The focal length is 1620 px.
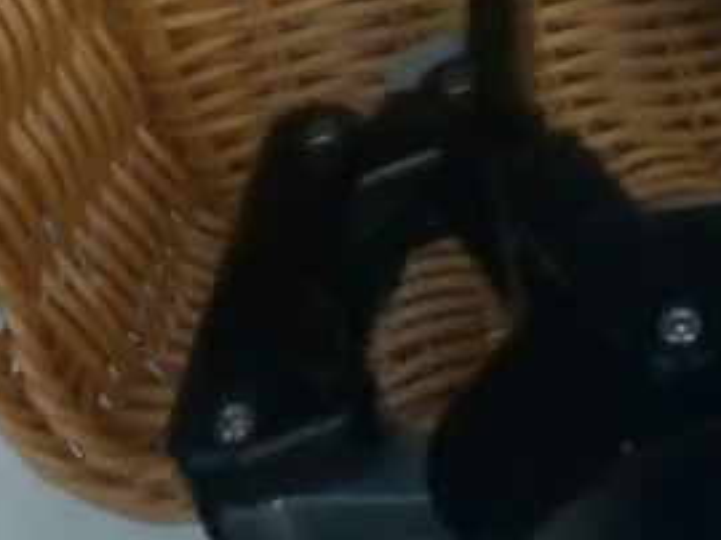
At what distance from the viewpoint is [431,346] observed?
292 millimetres

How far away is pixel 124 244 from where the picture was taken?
0.296 m

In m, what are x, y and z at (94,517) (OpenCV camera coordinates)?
(-0.058, 0.054, 0.367)

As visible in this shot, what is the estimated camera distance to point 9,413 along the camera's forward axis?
10.93 inches

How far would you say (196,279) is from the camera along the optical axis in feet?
1.003

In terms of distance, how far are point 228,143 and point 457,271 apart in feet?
0.167

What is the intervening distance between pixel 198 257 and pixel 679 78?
0.315ft

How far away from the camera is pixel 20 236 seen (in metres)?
0.275

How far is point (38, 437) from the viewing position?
28.0 centimetres

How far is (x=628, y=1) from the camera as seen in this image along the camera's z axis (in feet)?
0.960

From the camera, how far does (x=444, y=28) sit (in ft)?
0.967

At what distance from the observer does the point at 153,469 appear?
281 millimetres

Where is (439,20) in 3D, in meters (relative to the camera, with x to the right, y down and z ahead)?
(0.014, -0.046, 0.294)

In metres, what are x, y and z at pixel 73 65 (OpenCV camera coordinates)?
(-0.051, -0.036, 0.292)
